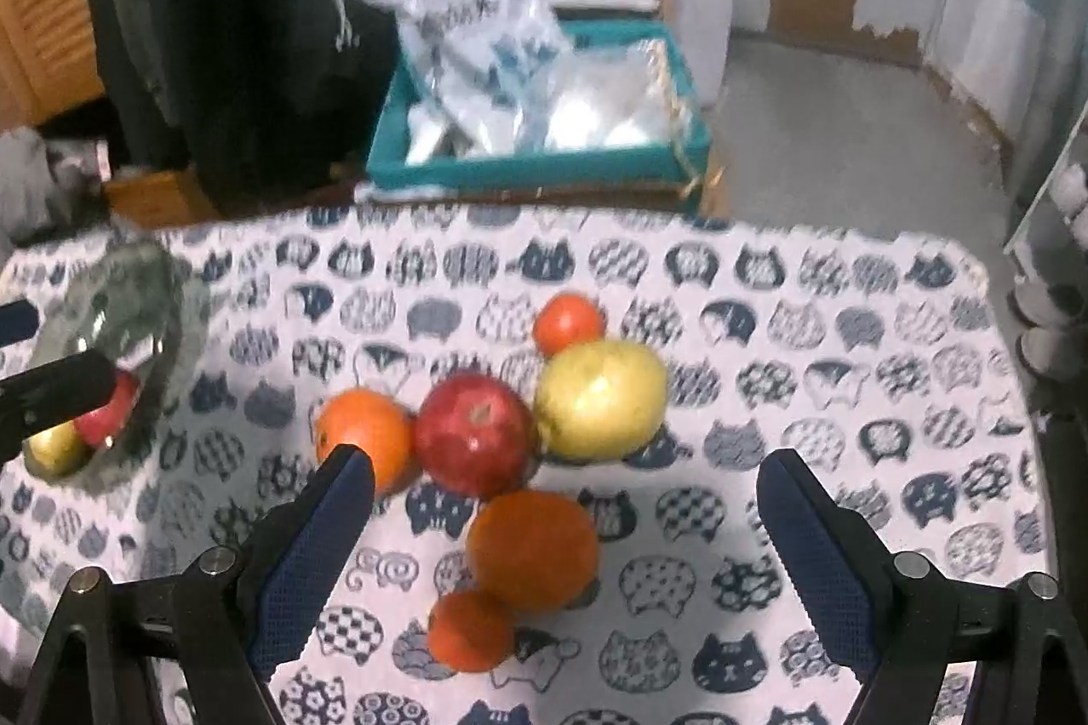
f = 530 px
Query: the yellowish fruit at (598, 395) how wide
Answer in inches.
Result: The yellowish fruit at (598, 395): about 2.8 in.
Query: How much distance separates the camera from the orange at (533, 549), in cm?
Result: The camera is 22.8 cm from the orange at (533, 549).
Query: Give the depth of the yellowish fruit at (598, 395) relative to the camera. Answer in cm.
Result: I'd estimate 27.0 cm.
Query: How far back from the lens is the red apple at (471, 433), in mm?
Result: Roughly 259 mm from the viewpoint.
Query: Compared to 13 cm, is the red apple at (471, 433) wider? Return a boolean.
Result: False
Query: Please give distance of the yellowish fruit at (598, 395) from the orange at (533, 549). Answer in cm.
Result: My estimate is 8.6 cm.
